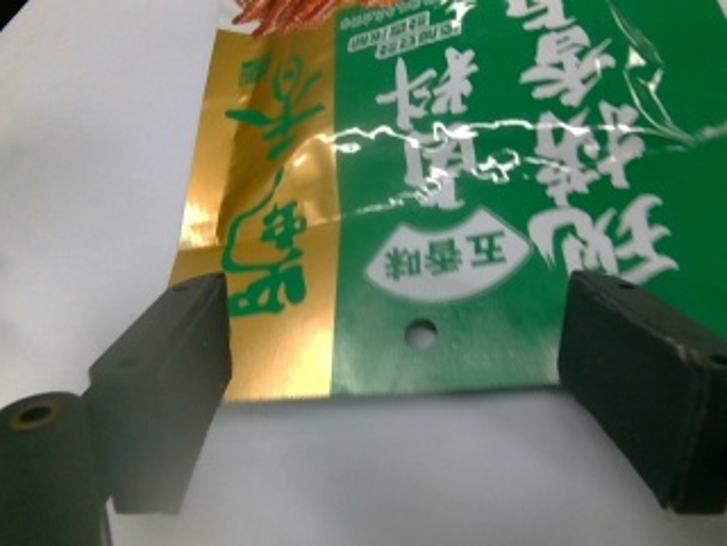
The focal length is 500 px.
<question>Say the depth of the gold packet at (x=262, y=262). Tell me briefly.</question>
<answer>Estimated at 149 mm.</answer>
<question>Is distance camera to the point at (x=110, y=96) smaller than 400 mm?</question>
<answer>Yes.</answer>
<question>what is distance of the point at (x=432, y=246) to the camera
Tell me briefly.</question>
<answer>The depth is 134 mm.</answer>
